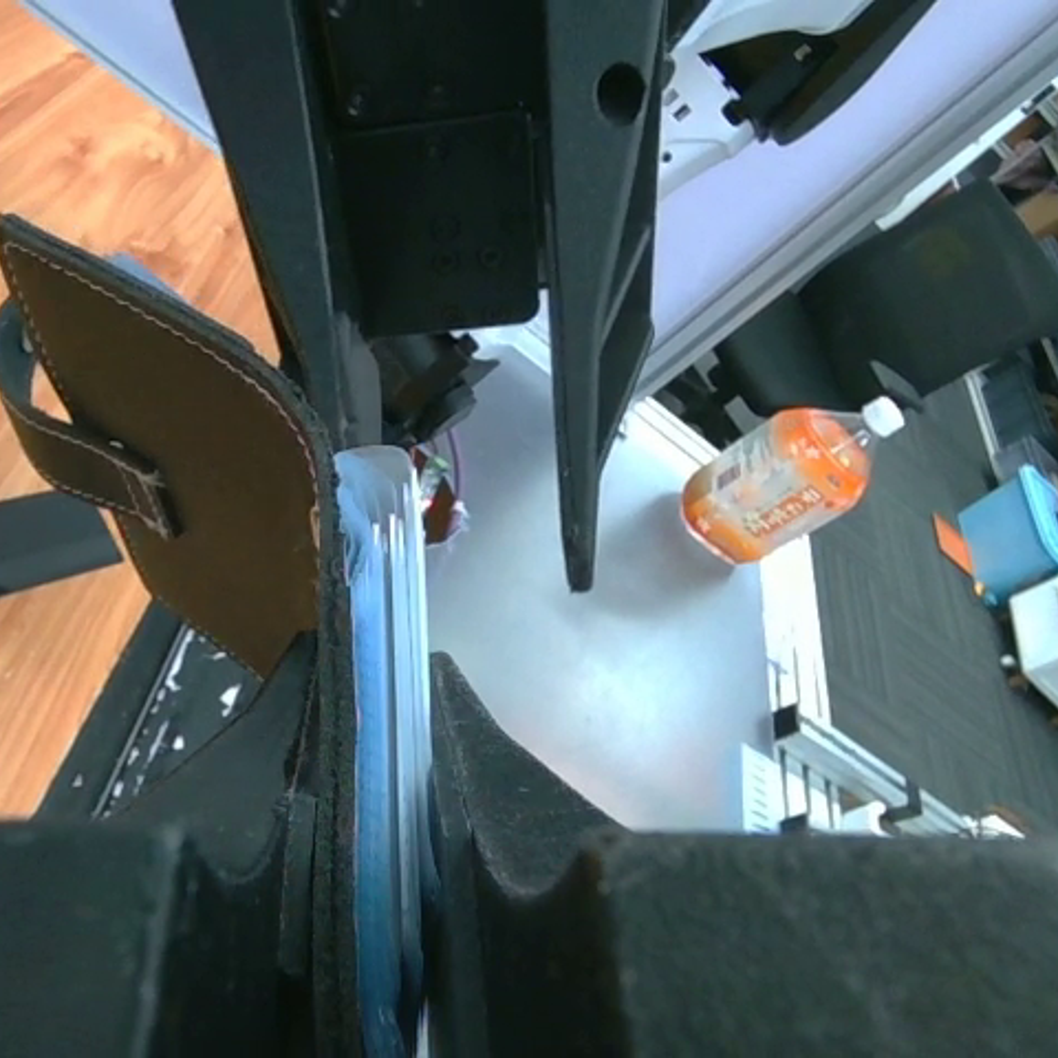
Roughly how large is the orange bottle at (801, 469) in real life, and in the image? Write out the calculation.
Actual size ≈ 20.0 cm
Edge pixels: (702, 539), (894, 405)
Size in pixels = √((894 − 702)² + (539 − 405)²) = 234 px
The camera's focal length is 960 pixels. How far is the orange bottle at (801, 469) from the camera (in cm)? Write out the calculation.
Depth = focal length × actual size / size in pixels = 960 × 20.0 / 234 = 82.1 cm
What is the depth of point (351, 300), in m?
0.18
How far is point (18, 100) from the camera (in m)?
0.68
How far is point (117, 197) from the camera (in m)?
0.69
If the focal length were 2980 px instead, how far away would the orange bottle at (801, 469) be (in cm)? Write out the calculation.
Depth = focal length × actual size / size in pixels = 2980 × 20.0 / 234 = 254.7 cm
